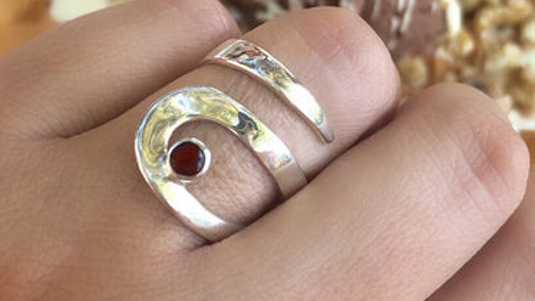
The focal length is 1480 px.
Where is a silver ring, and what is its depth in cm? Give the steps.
Position in the image: (230, 115)
Edge pixels: (151, 188), (296, 79)
Span in pixels = √((296 - 151)² + (188 - 79)²) = 181 px
Actual span ≈ 2.6 cm
Depth = focal length × actual span / span in pixels = 1480 × 2.6 / 181 = 21.3 cm
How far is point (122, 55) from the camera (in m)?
0.230
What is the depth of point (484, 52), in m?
0.345
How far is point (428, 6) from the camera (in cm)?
33.1
